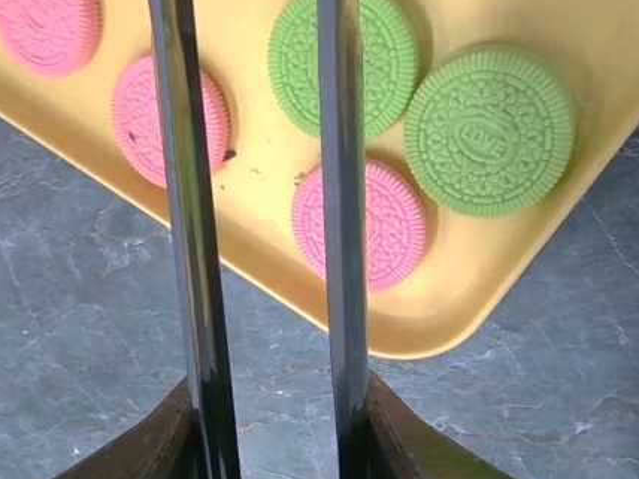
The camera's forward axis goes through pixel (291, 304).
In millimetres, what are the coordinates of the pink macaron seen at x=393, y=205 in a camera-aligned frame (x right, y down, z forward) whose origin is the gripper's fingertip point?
(32, -47, 41)
